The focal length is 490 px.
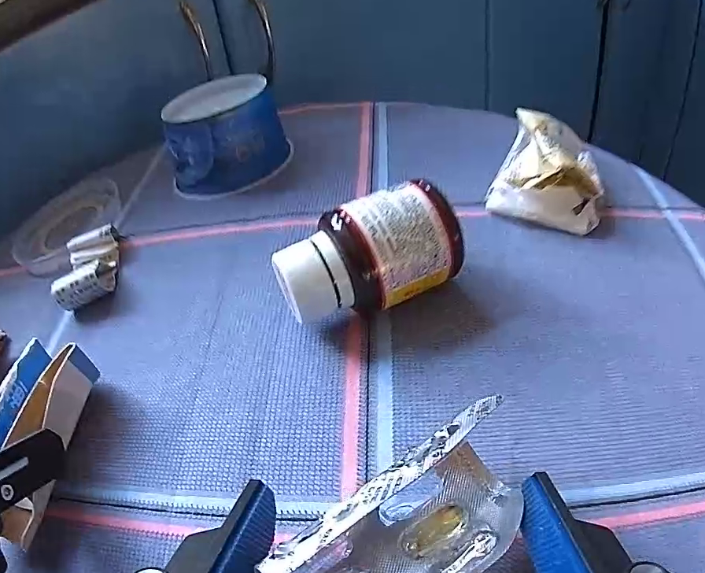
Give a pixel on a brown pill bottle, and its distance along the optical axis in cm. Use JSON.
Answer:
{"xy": [382, 251], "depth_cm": 17.2}

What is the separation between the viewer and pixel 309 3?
0.437 meters

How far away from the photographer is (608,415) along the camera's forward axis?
15.0 centimetres

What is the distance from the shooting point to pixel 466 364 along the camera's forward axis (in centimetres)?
17.6

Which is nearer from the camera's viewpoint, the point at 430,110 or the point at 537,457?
the point at 537,457

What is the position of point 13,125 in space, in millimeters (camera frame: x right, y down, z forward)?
(-285, -147, 319)

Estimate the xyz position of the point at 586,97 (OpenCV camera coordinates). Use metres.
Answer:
(0.452, -0.397, 0.838)

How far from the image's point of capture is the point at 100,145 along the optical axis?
0.382 m

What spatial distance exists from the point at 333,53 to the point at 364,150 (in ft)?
0.821

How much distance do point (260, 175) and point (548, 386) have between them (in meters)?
0.211

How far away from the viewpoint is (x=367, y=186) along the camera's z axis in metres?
0.272

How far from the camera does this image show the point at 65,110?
0.345 m

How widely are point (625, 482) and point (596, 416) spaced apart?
0.088 ft

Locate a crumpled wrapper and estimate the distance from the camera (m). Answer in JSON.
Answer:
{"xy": [548, 172], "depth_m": 0.218}

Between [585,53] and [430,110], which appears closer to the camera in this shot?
[430,110]

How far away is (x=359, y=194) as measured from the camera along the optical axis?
267 millimetres

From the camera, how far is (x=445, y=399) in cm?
16.6

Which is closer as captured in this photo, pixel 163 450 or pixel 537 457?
pixel 537 457

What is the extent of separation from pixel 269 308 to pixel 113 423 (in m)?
0.085

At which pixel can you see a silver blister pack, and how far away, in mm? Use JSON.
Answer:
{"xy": [398, 566], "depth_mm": 105}
